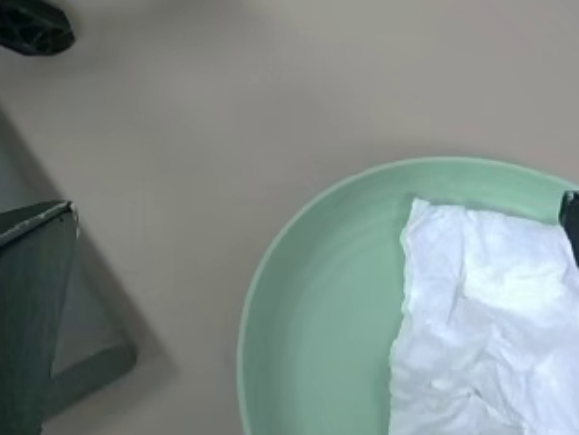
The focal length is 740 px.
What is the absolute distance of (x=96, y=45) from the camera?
1.167ft

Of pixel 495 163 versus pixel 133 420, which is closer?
pixel 133 420

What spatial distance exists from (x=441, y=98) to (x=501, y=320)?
0.410ft

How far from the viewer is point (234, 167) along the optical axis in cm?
32.1

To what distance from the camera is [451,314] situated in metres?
0.282

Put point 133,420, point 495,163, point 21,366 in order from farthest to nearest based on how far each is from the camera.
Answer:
point 495,163, point 133,420, point 21,366

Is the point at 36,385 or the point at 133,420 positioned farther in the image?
the point at 133,420

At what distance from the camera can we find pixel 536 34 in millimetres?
401

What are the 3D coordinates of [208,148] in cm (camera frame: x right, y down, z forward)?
(-3.6, -3.1, 32.5)

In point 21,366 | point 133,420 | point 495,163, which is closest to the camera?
point 21,366

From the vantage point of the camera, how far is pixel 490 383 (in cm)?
26.8

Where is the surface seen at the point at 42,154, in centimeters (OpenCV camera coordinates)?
(-10.9, -2.8, 31.6)

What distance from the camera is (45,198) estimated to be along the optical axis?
306 millimetres

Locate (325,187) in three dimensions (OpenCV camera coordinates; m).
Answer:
(0.015, -0.013, 0.320)

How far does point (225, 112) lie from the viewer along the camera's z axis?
33.8cm

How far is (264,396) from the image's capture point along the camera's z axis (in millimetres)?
254

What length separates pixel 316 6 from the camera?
0.391 meters

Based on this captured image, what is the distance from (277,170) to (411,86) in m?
0.089

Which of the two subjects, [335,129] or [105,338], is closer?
[105,338]

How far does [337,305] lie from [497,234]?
7.4cm

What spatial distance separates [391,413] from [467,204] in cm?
9.8

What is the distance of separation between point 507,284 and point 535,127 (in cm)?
10.3
